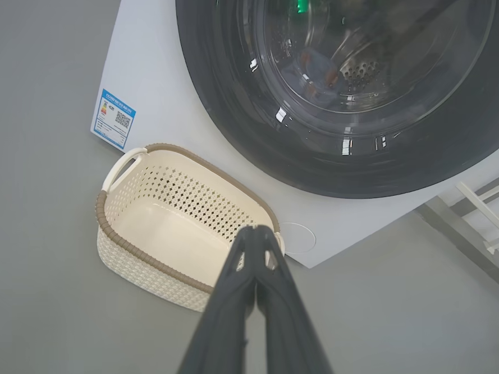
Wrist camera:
How wide does the blue label sticker measure? Report lengths in m. Use a full sentence.

In reality, the blue label sticker is 0.070 meters wide.

I'd like the distance from the camera to the white washing machine. Report lengths in m. Use a full sentence.

Measured from the camera, the white washing machine is 0.384 meters away.

